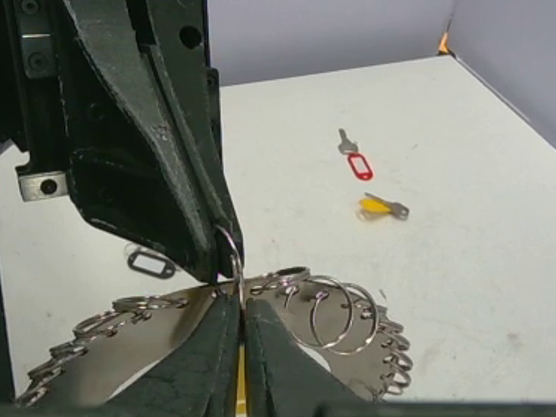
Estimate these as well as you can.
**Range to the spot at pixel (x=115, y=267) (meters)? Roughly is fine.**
The camera is 0.56 meters from the spot at pixel (x=115, y=267).

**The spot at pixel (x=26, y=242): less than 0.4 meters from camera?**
no

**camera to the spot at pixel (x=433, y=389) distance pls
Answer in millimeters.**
Approximately 506 millimeters.

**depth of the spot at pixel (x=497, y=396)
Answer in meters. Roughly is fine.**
Depth: 0.51 meters.

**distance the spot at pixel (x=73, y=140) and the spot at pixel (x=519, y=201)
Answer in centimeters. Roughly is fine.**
roughly 62 centimeters

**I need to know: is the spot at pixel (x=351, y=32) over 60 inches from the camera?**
no

